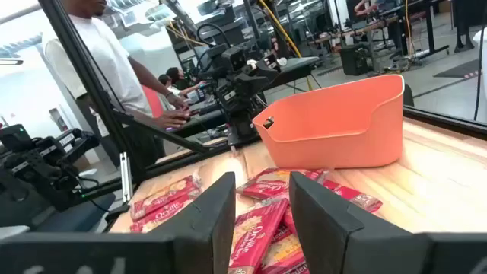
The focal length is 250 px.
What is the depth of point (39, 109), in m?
3.750
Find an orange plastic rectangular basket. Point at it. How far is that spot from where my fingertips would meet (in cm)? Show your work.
Where the fingertips would meet: pixel (265, 180), depth ≈ 10.9 cm
Orange plastic rectangular basket: pixel (358, 143), depth ≈ 41.7 cm
Ahead = object depth − fingertip depth = 41.7 − 10.9 = 30.8 cm
Right of the fingertips ≈ 18.8 cm
Down from the fingertips ≈ -1.0 cm
Straight-line distance = √(ahead² + right² + down²) = √(30.8² + 18.8² + (-1.0)²) = 36.1 cm
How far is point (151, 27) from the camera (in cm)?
460.7
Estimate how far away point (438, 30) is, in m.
4.304
